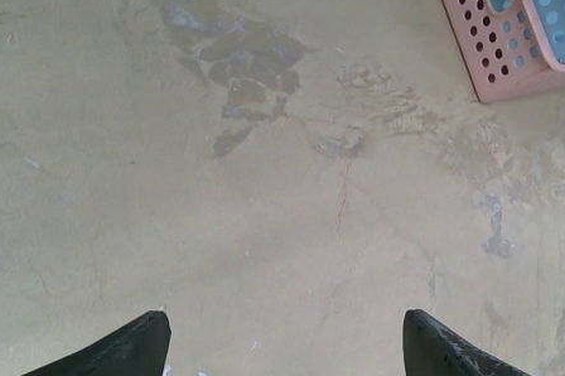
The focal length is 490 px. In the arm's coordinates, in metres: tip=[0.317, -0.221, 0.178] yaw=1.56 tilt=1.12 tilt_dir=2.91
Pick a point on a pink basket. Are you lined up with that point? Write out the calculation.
Pink basket: pixel (508, 54)
Where the gripper would land, going straight down: (179, 340)
Offset right in the picture: about 0.237 m
Offset up in the picture: about 0.228 m
Picture right, in the arm's axes = (cos(yaw), sin(yaw)) = (cos(1.56), sin(1.56)) = (0.011, 1.000)
Picture up, in the arm's axes = (-sin(yaw), cos(yaw)) = (-1.000, 0.011)
Move = offset right * picture right + offset up * picture up = 0.237 * (0.011, 1.000) + 0.228 * (-1.000, 0.011) = (-0.225, 0.240) m
New position = tip + move = (0.317, -0.221) + (-0.225, 0.240) = (0.092, 0.019) m
Distance to move = sqrt((-0.225)^2 + 0.240^2) = 0.329 m
Lined up (within 0.02 m)? 0.329 >= 0.02, so no
